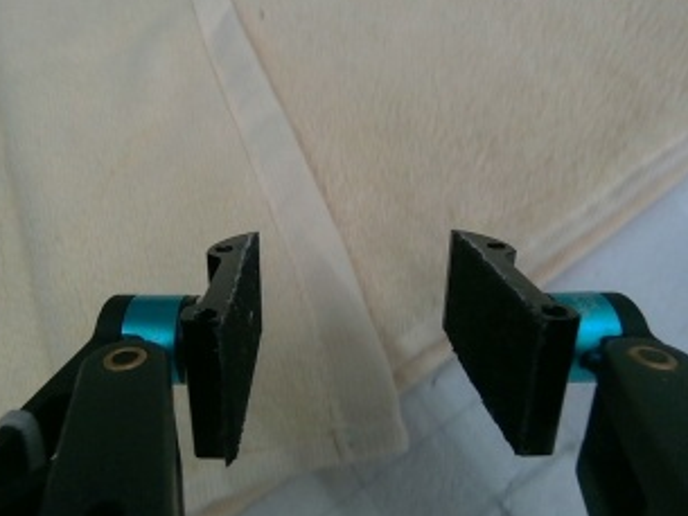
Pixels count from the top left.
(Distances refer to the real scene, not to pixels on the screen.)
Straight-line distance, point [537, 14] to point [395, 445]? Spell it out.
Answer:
fifteen centimetres
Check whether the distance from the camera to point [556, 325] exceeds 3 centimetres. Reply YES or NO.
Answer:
YES
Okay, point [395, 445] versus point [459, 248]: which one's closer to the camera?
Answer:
point [459, 248]
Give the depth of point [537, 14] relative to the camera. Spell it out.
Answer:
seventeen centimetres
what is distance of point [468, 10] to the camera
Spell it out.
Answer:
eighteen centimetres
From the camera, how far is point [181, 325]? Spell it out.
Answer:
seven centimetres
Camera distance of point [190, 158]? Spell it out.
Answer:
seventeen centimetres
